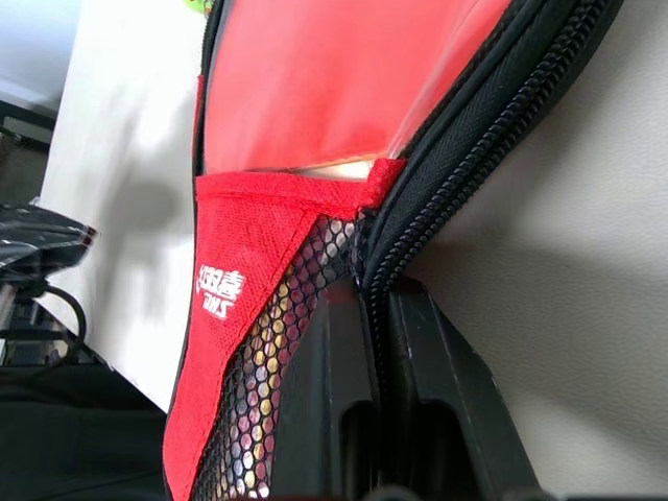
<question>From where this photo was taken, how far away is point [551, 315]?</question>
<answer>It's roughly 8.6 centimetres from the lens.</answer>
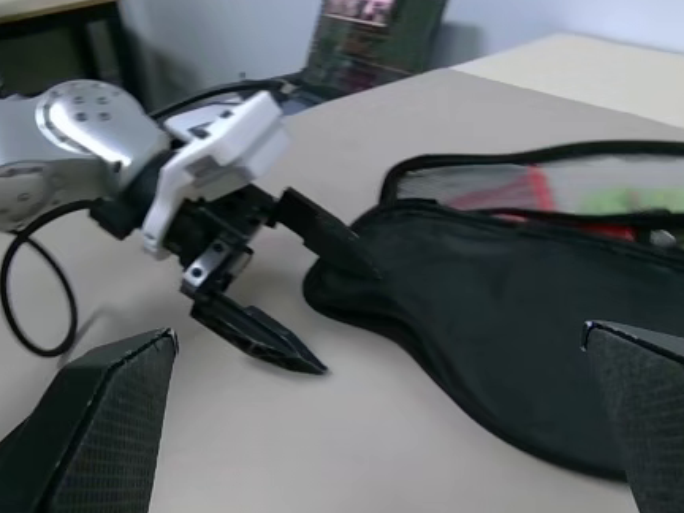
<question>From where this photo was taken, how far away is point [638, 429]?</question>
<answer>It's roughly 8.9 centimetres from the lens.</answer>
